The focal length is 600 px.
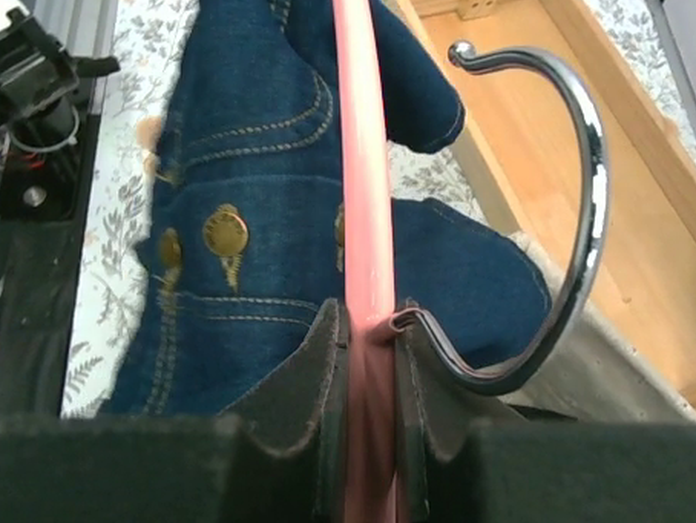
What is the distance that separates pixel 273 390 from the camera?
0.092 meters

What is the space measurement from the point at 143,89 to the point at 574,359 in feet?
1.709

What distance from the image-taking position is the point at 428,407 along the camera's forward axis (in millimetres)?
84

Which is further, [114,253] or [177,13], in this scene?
[177,13]

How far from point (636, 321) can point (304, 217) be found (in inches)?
19.75

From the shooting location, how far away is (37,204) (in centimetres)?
59.4

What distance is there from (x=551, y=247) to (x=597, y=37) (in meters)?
0.283

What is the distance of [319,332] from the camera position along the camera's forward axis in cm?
12.1

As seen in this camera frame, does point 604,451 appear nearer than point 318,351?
Yes

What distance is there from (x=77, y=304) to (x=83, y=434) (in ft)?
1.898

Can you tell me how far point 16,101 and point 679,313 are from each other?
2.183ft

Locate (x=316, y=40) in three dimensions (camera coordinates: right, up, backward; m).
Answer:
(-0.013, 0.096, -0.258)

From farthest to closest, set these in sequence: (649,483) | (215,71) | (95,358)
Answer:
(95,358), (215,71), (649,483)

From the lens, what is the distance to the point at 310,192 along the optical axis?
232 mm

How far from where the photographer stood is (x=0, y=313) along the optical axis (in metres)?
0.556

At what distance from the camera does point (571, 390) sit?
492 millimetres

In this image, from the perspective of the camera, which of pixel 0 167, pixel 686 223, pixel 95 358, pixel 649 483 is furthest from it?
pixel 686 223

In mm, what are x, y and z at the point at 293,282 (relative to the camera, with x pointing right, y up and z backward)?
(-20, -8, -223)

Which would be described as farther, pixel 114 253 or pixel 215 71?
pixel 114 253

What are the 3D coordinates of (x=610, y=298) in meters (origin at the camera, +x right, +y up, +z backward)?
(0.276, -0.039, -0.618)

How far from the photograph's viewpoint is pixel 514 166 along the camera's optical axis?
67.0cm

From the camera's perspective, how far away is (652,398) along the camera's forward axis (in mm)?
412

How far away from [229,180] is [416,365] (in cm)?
14.9
